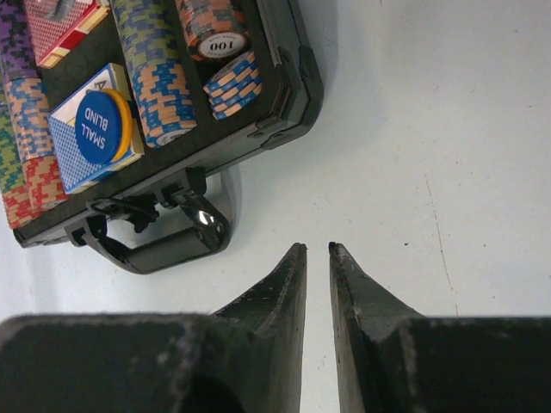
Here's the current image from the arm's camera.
Would you say the blue round button is left or right of the gripper? -> The answer is left.
What's the forward offset of the blue round button from the fingertips along the tool axis? -> Something like 12.1 centimetres.
